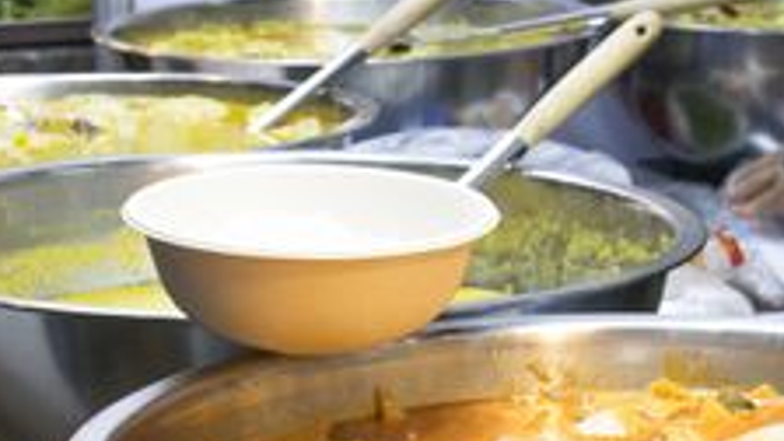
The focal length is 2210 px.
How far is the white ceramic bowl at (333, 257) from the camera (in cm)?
147.2
